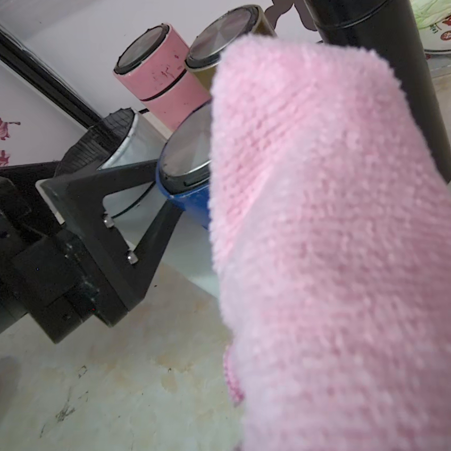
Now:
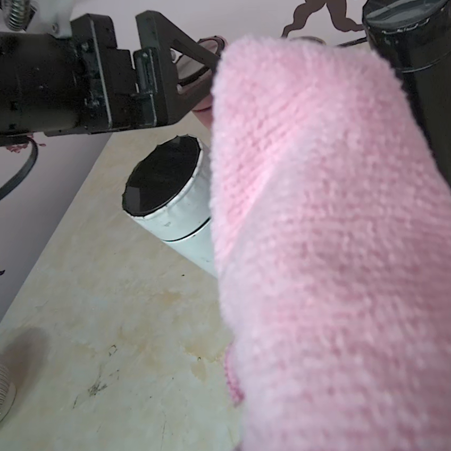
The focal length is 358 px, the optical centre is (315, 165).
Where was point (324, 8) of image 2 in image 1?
[293, 9]
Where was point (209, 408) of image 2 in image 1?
[179, 421]
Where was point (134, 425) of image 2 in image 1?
[101, 448]
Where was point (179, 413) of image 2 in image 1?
[147, 430]
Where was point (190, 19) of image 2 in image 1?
hidden
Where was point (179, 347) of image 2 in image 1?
[149, 360]
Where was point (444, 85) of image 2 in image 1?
[386, 40]
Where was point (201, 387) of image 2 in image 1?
[170, 400]
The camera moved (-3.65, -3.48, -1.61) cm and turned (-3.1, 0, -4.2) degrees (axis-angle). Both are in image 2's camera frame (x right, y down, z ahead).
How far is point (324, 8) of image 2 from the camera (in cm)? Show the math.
Same point in image 1: (293, 9)
Lens distortion: small, but non-square pixels can throw off triangulation
Depth ≈ 62.8 cm
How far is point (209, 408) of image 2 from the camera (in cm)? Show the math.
Same point in image 1: (179, 421)
Lens distortion: small, but non-square pixels can throw off triangulation
Depth ≈ 36.7 cm
